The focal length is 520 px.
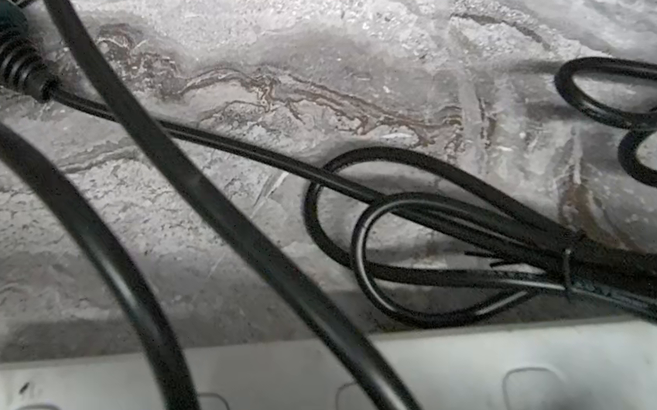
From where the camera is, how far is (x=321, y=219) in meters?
0.189

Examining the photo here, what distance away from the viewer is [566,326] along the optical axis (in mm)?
160

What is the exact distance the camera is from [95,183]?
0.177 meters

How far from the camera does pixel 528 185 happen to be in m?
0.210

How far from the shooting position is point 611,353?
0.520ft

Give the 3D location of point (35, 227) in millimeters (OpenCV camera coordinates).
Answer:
(-103, 8, 166)

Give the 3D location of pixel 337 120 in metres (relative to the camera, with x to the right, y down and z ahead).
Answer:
(0.002, -0.031, 0.206)

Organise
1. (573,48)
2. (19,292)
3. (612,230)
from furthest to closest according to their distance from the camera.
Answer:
(573,48) > (612,230) > (19,292)

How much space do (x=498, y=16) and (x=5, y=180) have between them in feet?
0.698

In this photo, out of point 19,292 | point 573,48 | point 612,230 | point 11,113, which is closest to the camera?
point 19,292

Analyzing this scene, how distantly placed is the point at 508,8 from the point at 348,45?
0.073 meters

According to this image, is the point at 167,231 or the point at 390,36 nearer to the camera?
the point at 167,231

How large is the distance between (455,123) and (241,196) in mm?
88

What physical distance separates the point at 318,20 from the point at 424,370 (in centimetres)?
14.0

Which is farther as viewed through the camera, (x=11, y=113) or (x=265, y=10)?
(x=265, y=10)

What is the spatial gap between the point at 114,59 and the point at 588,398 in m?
0.185

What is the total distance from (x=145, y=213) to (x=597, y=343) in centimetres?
13.6

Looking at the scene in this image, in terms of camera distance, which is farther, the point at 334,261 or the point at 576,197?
the point at 576,197

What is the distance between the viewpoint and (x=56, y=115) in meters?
0.184

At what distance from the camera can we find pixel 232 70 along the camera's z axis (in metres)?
0.206

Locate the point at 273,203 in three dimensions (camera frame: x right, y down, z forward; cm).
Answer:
(-2.1, -0.1, 18.8)

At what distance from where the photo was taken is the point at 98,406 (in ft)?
0.404

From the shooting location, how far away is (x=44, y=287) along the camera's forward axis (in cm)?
15.9
